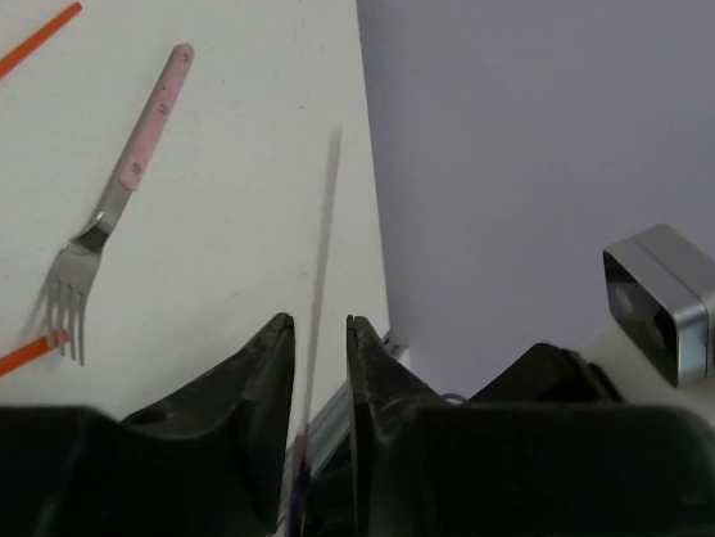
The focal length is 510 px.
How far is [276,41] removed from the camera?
446mm

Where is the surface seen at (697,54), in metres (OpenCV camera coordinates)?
(0.388, -0.244, 0.585)

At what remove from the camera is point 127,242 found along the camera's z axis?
28.2 cm

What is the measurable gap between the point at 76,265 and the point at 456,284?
571 millimetres

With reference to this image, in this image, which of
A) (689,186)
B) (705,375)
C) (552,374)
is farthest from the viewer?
(689,186)

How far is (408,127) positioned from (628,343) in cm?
55.9

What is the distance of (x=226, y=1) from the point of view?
0.375 metres

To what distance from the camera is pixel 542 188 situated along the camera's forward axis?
26.48 inches

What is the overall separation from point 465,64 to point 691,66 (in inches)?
10.10

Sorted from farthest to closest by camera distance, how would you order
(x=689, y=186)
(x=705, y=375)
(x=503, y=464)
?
(x=689, y=186) > (x=705, y=375) > (x=503, y=464)

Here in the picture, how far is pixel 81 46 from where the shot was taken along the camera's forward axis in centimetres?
25.5

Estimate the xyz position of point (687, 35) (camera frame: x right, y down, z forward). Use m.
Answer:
(0.376, -0.266, 0.584)

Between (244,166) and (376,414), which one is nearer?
(376,414)

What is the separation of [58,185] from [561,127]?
0.591m

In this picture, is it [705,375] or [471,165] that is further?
[471,165]

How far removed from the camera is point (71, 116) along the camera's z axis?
249mm

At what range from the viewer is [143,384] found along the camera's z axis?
0.291 m

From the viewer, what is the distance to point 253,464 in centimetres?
7.2

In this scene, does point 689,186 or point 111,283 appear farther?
point 689,186

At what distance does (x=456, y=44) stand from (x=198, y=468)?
706mm

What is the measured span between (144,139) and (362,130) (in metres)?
0.399

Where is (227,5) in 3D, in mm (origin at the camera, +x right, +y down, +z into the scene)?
(-98, -199, 376)

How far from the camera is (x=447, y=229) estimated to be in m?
0.727
